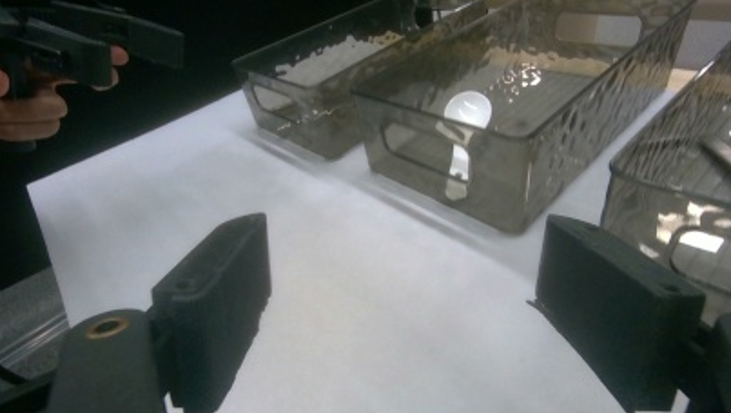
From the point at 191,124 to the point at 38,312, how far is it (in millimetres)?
1146

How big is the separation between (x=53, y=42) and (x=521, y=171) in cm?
26.7

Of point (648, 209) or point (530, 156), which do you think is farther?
point (530, 156)

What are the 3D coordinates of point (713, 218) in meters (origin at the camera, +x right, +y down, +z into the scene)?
(0.142, 0.005, 0.159)

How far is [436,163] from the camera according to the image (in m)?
0.279

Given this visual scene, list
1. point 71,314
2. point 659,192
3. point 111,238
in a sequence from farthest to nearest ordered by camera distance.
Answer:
point 111,238 → point 71,314 → point 659,192

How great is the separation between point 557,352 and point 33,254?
152.0 cm

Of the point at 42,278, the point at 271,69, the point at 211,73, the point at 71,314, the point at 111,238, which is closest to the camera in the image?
the point at 71,314

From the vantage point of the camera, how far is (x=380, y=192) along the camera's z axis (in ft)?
1.077

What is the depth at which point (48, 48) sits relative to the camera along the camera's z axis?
0.211 m

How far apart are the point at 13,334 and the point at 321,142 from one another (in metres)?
1.358

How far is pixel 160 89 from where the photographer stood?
3.614 ft

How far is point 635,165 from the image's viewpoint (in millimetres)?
208

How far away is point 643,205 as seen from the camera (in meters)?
0.178

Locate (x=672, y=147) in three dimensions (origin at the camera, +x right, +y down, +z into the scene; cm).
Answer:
(19.8, -3.8, 25.2)

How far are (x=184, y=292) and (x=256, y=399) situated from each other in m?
0.175

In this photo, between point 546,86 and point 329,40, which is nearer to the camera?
point 546,86

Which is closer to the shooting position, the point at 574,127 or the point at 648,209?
the point at 648,209

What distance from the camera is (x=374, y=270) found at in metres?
0.265

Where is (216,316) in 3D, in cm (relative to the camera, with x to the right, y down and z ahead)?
(-2.5, 1.9, 6.7)

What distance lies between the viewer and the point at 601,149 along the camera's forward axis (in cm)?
30.6

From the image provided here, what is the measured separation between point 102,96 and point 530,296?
120.7cm

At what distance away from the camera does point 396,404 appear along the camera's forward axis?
0.638 ft
